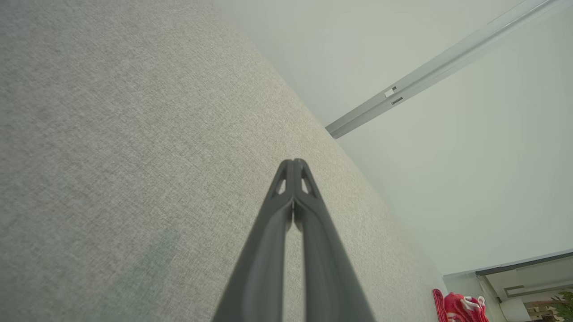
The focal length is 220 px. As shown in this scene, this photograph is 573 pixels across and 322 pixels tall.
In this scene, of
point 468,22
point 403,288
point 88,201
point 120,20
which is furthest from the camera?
point 468,22

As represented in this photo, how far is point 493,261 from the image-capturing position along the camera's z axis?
93.6cm

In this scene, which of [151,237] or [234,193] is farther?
[234,193]

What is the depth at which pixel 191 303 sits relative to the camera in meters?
0.14

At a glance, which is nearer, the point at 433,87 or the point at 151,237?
the point at 151,237

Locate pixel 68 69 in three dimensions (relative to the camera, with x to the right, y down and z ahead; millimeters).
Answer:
(-144, -57, 137)

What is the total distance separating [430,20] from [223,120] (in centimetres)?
59.3

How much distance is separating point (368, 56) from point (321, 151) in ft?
1.31

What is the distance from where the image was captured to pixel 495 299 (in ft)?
11.74

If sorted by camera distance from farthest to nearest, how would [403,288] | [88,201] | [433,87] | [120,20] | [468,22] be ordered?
[433,87] > [468,22] > [403,288] > [120,20] > [88,201]

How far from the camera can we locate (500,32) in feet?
1.58

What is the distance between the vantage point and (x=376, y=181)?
0.84m

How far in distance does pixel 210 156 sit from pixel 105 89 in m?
0.09

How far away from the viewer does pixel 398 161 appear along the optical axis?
2.522 ft

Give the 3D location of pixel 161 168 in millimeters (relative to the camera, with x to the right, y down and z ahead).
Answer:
(-88, 10, 155)

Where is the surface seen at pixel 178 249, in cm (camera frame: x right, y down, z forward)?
(-7.0, 6.2, 14.1)

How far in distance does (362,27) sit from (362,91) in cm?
17.1

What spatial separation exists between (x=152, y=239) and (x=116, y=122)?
0.08 meters

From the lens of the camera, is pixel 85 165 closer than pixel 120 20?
Yes

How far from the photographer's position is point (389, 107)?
2.204 feet

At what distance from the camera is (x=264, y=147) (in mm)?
245

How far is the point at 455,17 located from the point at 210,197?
2.232 ft

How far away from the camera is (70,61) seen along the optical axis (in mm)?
140
